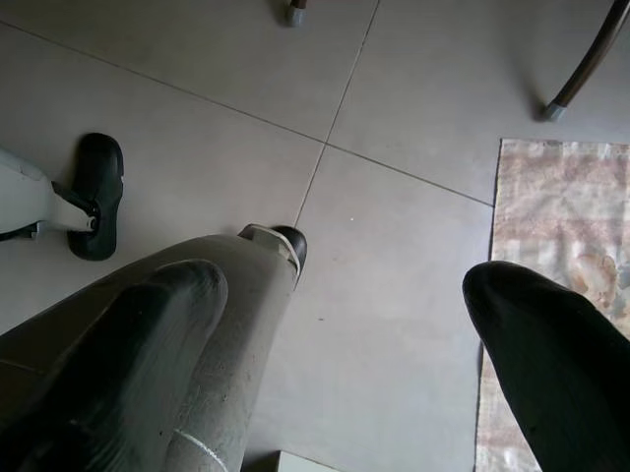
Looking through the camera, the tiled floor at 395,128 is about 61.3 centimeters away.
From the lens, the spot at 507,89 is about 60.8 centimeters away.
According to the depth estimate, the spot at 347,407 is 65.3 centimeters from the camera.
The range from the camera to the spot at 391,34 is 60.1 centimeters.
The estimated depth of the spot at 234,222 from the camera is 62.4 centimeters.
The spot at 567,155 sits 61.9 centimeters from the camera.
